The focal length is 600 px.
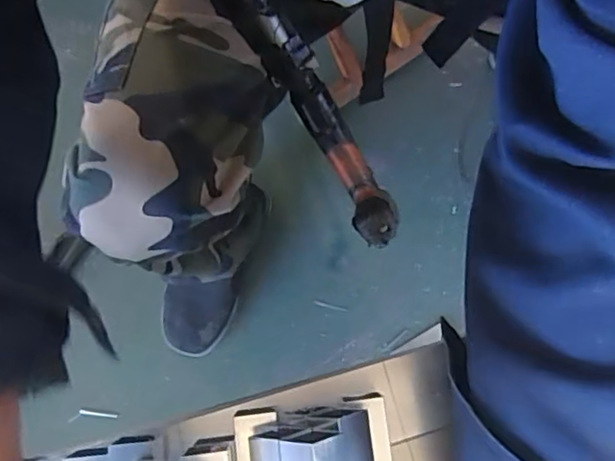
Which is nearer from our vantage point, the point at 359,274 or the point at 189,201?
the point at 189,201

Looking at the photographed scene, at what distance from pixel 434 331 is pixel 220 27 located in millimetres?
532

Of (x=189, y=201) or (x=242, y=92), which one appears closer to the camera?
(x=189, y=201)

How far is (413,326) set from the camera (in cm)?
84.0

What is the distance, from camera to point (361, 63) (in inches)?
34.63

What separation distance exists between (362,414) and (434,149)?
64.1 centimetres

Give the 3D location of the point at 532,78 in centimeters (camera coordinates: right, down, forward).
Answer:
(11.2, -7.5, 28.8)

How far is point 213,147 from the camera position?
0.427 meters

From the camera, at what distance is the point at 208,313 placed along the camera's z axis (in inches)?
32.67

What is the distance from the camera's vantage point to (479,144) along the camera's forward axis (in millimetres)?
890

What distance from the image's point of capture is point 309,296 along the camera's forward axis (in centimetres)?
86.1

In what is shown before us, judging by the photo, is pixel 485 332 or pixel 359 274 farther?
pixel 359 274

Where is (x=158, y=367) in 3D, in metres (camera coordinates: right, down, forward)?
(-0.199, 0.185, 0.818)

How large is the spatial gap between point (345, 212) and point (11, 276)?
625 mm

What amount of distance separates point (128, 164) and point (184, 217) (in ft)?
0.167

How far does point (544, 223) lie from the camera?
0.962 feet

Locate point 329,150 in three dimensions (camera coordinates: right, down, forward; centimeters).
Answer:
(2.2, -7.5, 56.0)

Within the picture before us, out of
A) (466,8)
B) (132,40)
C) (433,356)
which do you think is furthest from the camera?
(466,8)

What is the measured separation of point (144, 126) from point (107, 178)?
42 millimetres

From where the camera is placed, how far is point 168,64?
1.394ft

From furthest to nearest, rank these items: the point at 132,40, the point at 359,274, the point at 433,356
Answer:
the point at 359,274 → the point at 132,40 → the point at 433,356

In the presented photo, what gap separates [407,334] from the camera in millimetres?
838
